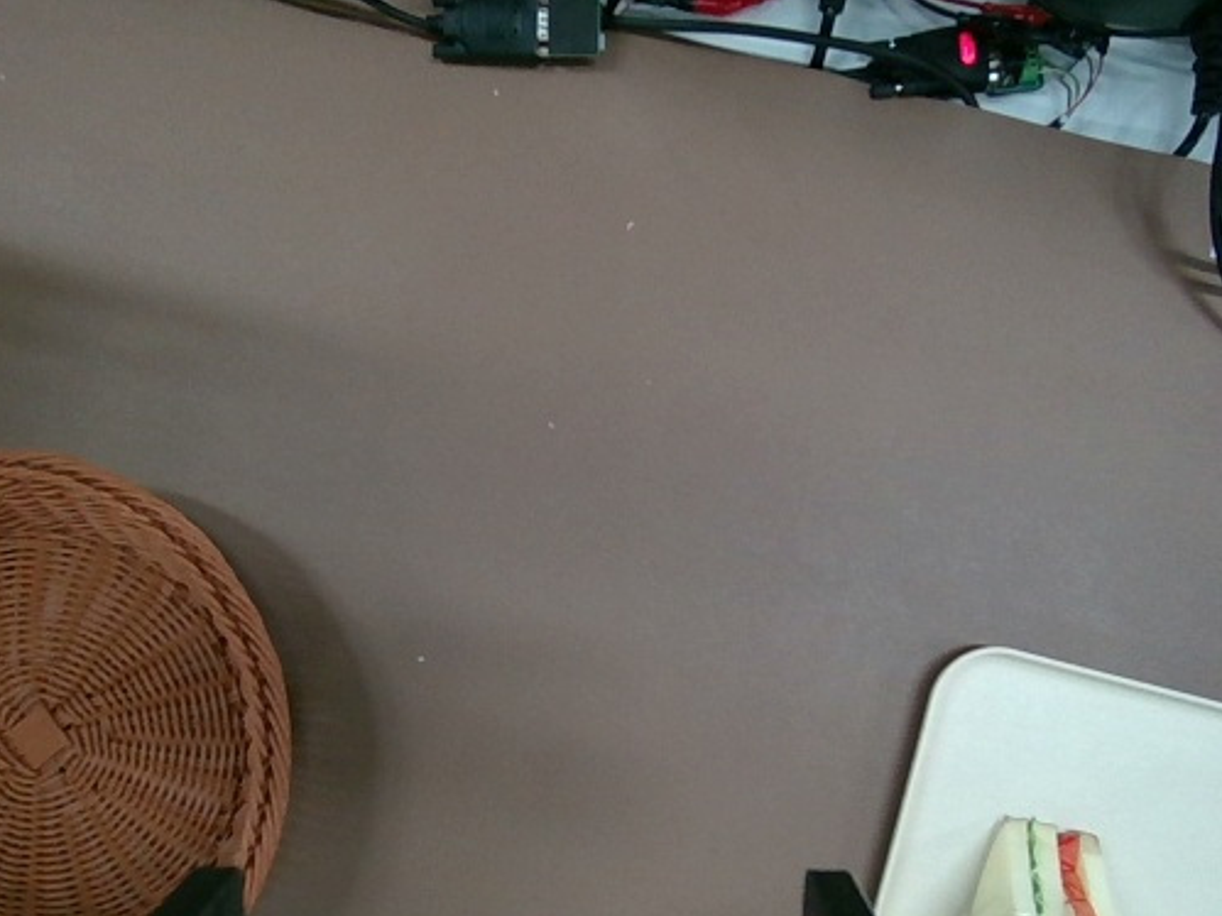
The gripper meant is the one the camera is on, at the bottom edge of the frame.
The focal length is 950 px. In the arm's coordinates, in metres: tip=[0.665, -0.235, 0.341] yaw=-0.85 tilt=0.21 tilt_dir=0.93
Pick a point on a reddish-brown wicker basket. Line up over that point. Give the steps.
Reddish-brown wicker basket: at (52, 718)
Going straight down, the gripper lands at: (603, 700)
Error right in the picture ≈ -0.286 m
Error up in the picture ≈ -0.007 m
Picture right, in the arm's axes = (cos(yaw), sin(yaw)) = (cos(-0.85), sin(-0.85)) = (0.660, -0.751)
Picture up, in the arm's axes = (-sin(yaw), cos(yaw)) = (0.751, 0.660)
Move = error right × picture right + error up × picture up = -0.286 × (0.660, -0.751) + (-0.007) × (0.751, 0.660) = (-0.194, 0.210) m
Target = tip + move = (0.665, -0.235) + (-0.194, 0.210) = (0.471, -0.025) m
Length of the move = √((-0.194)² + 0.210²) = 0.286 m
Lined up to begin with (within 0.02 m)? 0.286 ≥ 0.02, so no
